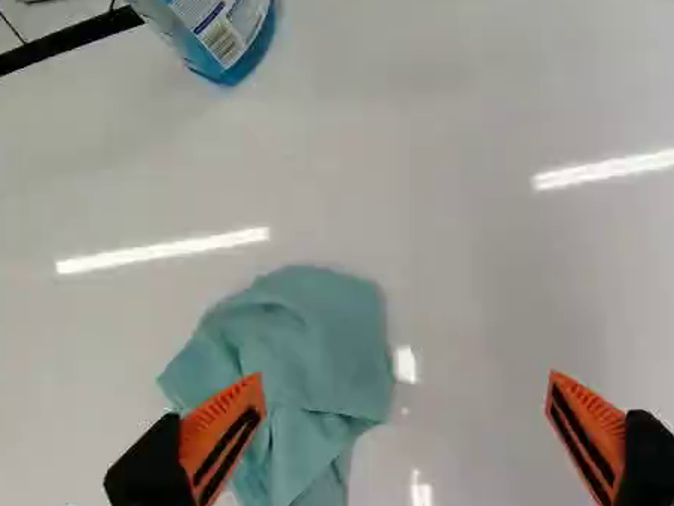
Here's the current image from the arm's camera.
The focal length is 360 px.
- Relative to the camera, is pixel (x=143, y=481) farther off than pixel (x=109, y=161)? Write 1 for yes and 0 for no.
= 0
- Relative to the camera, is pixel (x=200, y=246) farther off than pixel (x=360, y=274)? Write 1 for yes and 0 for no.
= 1
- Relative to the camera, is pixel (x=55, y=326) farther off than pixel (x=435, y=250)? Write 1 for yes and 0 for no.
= 1
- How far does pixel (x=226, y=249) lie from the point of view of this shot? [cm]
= 37.3
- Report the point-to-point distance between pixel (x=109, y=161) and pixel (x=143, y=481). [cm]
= 41.3
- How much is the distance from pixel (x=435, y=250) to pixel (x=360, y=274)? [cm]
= 7.1
